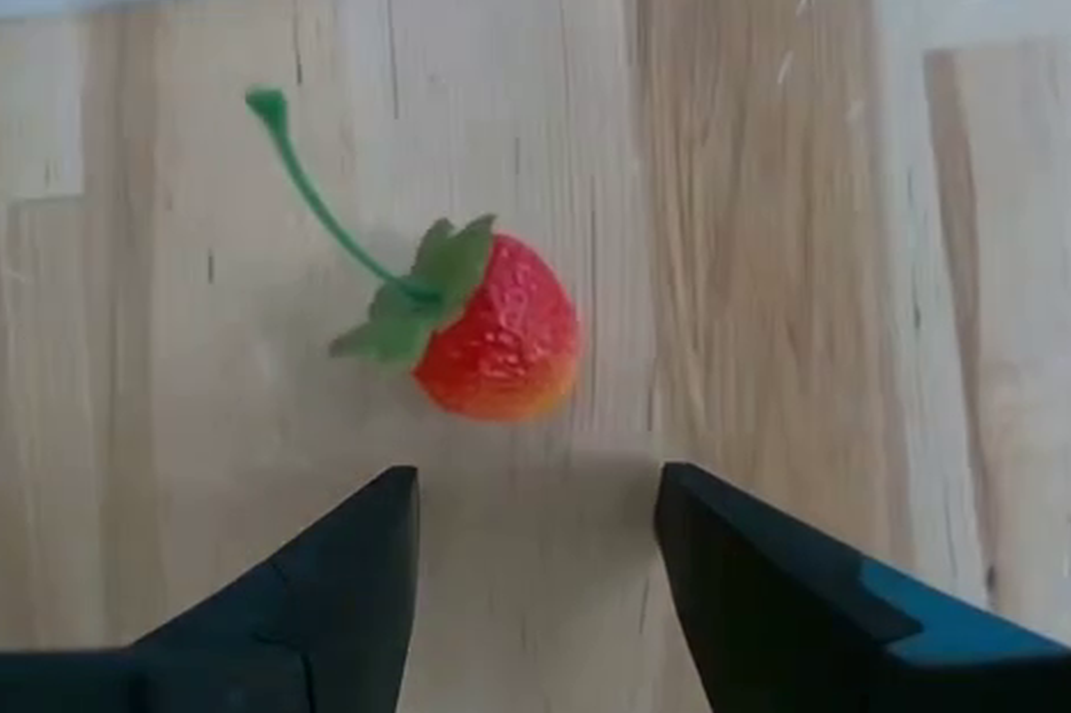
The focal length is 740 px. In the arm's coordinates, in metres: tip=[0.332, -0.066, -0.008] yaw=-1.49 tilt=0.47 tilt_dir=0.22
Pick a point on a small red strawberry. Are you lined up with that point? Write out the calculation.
Small red strawberry: at (494, 328)
Where the gripper would land: (548, 499)
Error right in the image ≈ -0.007 m
Error up in the image ≈ 0.024 m
Image right, in the arm's axes = (cos(yaw), sin(yaw)) = (cos(-1.49), sin(-1.49)) = (0.081, -0.997)
Image up, in the arm's axes = (-sin(yaw), cos(yaw)) = (0.997, 0.081)
Move = error right × image right + error up × image up = -0.007 × (0.081, -0.997) + 0.024 × (0.997, 0.081) = (0.023, 0.009) m
New position = tip + move = (0.332, -0.066) + (0.023, 0.009) = (0.355, -0.057) m
Length of the move = √(0.023² + 0.009²) = 0.025 m
Lined up (within 0.02 m)? 0.025 ≥ 0.02, so no
